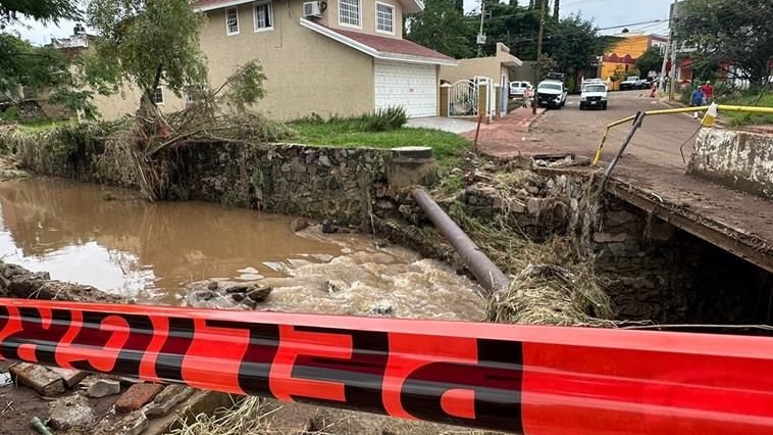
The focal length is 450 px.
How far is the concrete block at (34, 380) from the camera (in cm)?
275.8
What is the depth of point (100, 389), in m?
2.715
